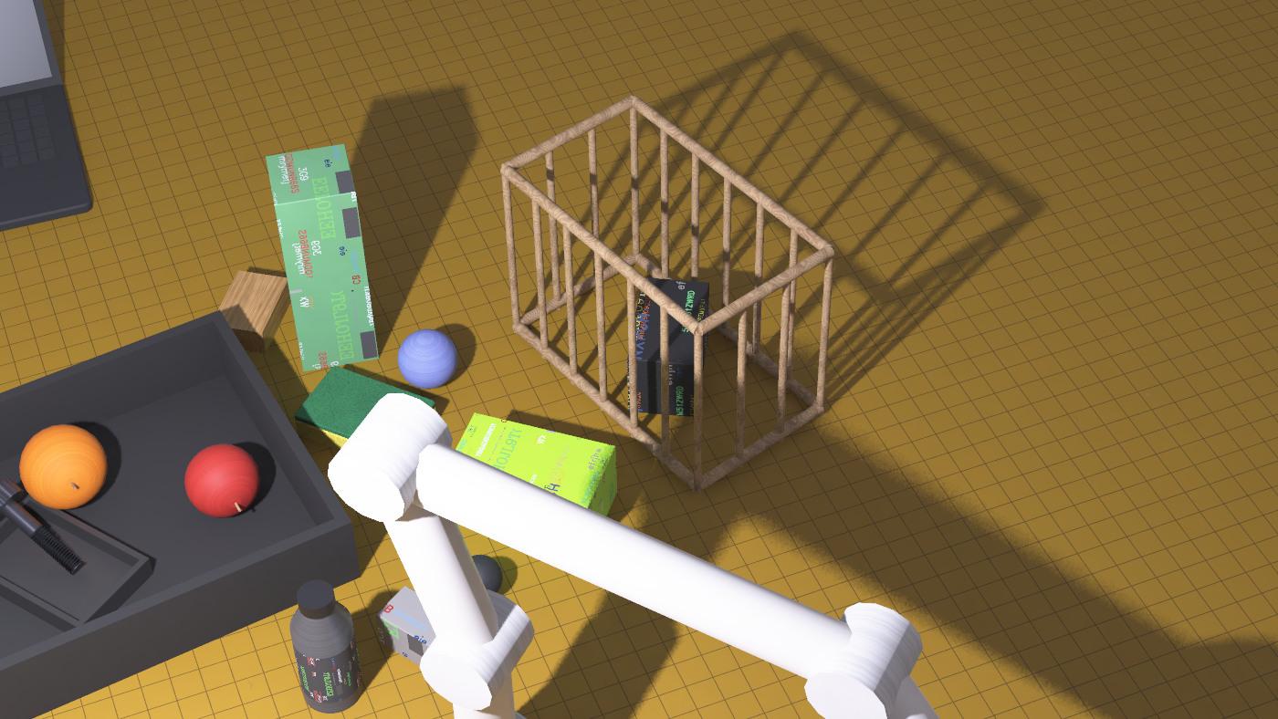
Determine whether the block at (256, 308) is wider than 0.03m.

Yes

Farther one, the block at (256, 308) or the bottle?

The block

